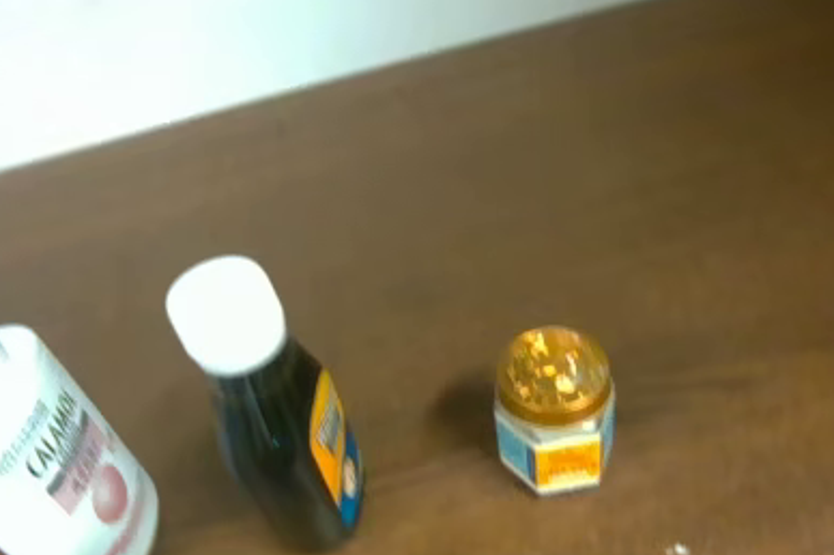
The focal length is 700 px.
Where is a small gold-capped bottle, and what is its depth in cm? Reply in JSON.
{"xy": [557, 392], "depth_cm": 23.1}
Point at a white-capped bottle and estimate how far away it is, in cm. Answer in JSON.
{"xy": [11, 448], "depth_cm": 20.5}
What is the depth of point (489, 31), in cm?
58.2
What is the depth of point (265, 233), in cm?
42.3
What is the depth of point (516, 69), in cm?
53.2
